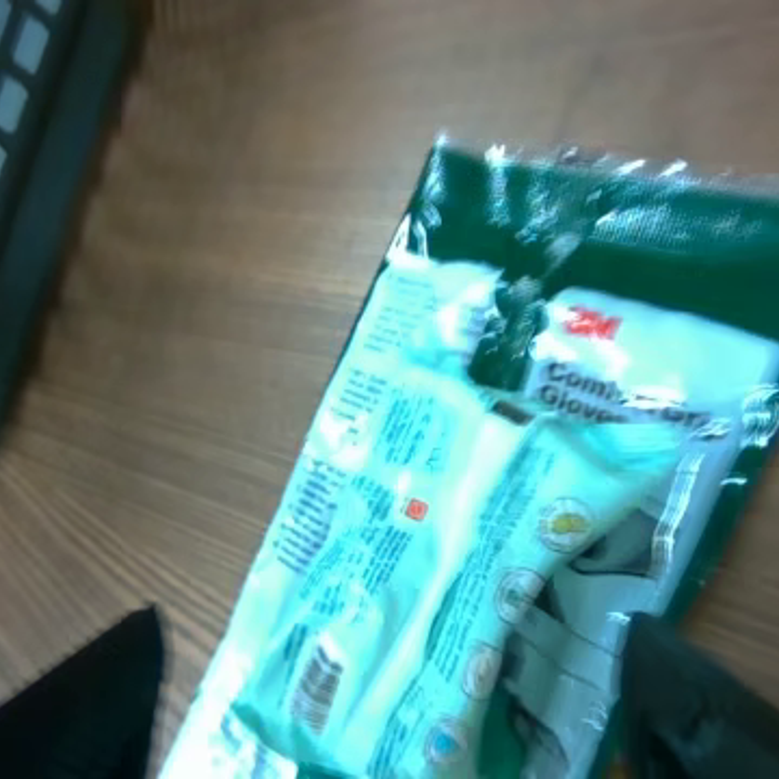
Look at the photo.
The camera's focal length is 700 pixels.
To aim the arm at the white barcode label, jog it 0.8 in left and 3.2 in down.
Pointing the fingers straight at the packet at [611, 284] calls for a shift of 2.4 in right and 0.6 in up.
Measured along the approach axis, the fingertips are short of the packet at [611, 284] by 4.8 in.
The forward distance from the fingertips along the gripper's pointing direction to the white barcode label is 2.5 in.
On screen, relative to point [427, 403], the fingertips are lower.
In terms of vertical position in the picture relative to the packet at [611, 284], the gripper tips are further down.
